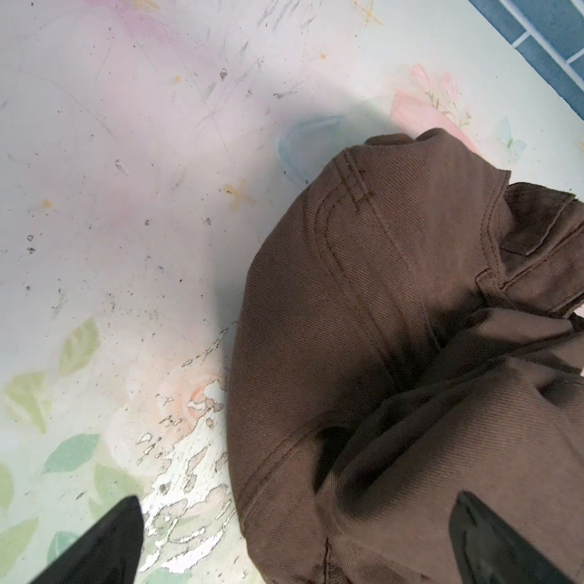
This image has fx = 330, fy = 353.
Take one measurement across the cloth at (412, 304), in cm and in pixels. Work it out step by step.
Real span ~ 29.0 cm
Edge pixels: (249, 553), (501, 170)
Apparent span = sqrt((501 - 249)**2 + (553 - 170)**2) = 458 px
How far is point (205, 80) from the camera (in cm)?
22.9
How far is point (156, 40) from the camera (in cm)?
21.9
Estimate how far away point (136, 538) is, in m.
0.087
